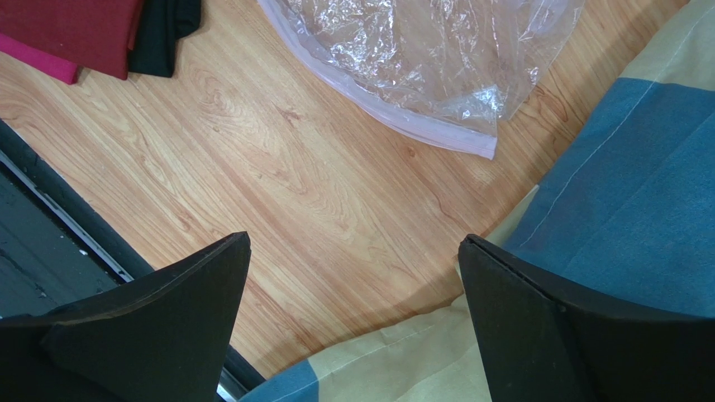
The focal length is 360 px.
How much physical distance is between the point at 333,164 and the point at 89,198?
23.8 cm

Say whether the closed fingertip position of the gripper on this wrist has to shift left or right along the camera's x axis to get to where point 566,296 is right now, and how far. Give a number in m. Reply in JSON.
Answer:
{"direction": "right", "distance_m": 0.049}

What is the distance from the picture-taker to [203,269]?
4.16 inches

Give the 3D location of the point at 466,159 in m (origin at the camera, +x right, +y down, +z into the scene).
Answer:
(0.099, -0.035, 0.315)

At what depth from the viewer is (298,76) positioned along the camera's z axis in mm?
311

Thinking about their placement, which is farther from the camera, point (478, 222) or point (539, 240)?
point (478, 222)

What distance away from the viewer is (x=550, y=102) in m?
0.30

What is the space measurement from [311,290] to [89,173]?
0.783 ft

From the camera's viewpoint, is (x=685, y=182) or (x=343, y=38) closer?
(x=685, y=182)

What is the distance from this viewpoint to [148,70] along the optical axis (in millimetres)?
309

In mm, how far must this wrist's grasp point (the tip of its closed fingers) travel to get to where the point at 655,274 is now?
174

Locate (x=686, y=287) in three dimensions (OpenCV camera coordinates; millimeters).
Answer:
(173, 45, 185)

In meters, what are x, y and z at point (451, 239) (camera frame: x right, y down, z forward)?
(0.090, 0.037, 0.329)

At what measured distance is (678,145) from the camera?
0.667 ft

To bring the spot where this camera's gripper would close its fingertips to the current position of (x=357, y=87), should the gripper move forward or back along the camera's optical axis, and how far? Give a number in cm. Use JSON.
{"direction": "forward", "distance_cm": 13.7}

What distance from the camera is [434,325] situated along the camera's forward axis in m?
0.29

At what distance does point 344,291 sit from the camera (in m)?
0.34

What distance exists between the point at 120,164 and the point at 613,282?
40.0cm

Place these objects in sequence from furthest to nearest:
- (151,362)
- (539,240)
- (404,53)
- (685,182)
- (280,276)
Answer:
(280,276), (404,53), (539,240), (685,182), (151,362)

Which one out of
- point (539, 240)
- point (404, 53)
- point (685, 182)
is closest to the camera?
point (685, 182)

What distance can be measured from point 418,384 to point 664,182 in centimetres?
20.0

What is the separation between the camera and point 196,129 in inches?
12.78

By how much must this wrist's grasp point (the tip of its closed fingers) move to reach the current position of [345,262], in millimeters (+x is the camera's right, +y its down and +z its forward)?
(-6, 42, 190)

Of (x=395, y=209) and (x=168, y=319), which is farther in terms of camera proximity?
(x=395, y=209)

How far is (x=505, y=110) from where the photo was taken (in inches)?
12.04

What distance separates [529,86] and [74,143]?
413 mm

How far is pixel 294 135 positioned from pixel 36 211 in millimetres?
267
